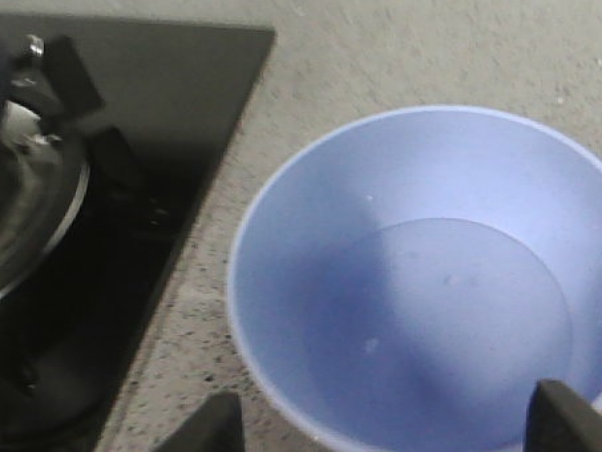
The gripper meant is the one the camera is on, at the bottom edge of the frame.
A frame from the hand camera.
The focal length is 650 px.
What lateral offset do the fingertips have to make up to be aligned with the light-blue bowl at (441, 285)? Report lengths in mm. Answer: right 26 mm
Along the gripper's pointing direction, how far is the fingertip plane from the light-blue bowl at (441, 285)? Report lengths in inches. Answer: approx. 6.7 in
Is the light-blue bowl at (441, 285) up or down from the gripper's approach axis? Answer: down
